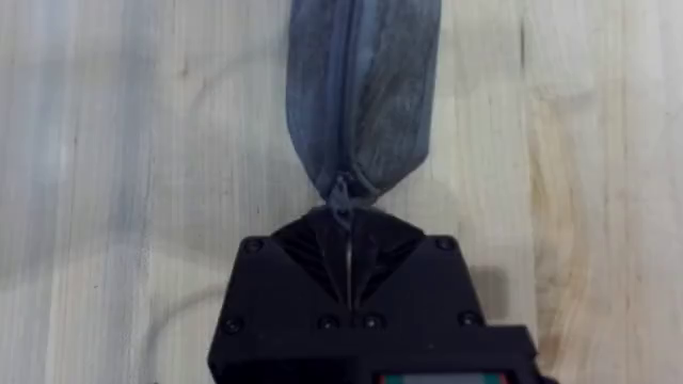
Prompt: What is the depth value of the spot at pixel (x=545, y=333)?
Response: ~232 mm

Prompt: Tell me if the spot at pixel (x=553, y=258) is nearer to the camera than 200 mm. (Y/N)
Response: N

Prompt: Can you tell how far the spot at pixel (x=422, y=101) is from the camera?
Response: ~218 mm

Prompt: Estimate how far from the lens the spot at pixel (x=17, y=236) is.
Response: ~225 mm

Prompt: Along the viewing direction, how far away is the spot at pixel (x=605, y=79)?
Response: ~248 mm

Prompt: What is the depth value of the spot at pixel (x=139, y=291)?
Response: ~225 mm

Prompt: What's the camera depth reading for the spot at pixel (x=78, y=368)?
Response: ~219 mm

